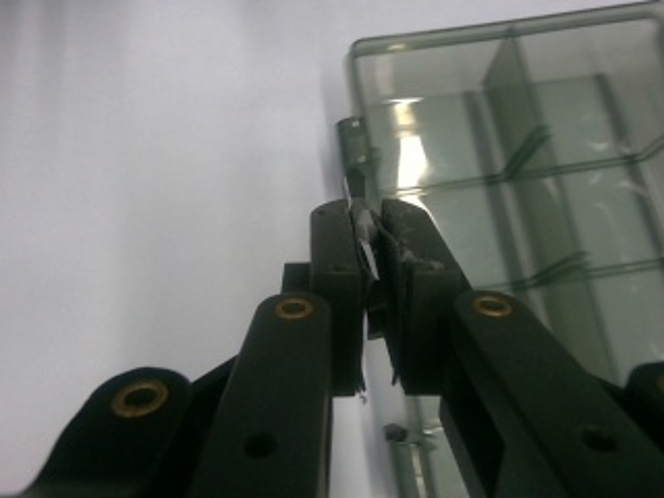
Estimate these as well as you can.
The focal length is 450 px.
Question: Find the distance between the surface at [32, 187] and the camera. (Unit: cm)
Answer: approximately 20.4 cm

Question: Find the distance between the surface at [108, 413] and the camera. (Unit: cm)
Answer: approximately 5.6 cm

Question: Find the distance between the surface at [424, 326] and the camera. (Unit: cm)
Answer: approximately 8.1 cm

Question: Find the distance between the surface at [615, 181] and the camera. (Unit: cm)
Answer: approximately 19.8 cm

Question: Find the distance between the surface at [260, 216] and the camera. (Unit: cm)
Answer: approximately 19.7 cm

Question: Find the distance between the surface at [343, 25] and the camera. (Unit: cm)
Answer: approximately 22.4 cm

